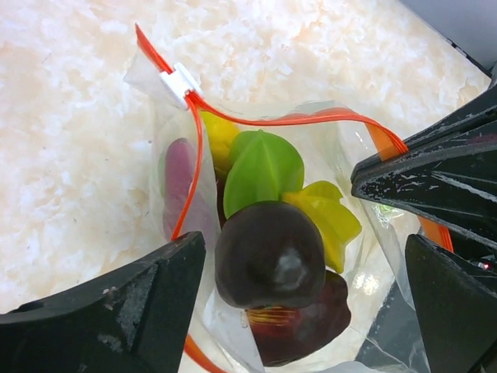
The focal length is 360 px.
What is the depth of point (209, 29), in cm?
40.7
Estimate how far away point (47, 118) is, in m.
0.336
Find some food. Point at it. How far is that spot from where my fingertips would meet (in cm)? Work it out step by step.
Where the fingertips would meet: at (302, 244), depth: about 14.9 cm
Food: at (271, 254), depth: about 17.6 cm
Ahead = object depth - fingertip depth = 17.6 - 14.9 = 2.7 cm
Right of the fingertips: about -1.5 cm
Down from the fingertips: about 0.9 cm
Straight-line distance = sqrt(ahead^2 + right^2 + down^2) = sqrt(2.7^2 + (-1.5)^2 + 0.9^2) = 3.2 cm
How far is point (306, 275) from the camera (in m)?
0.181
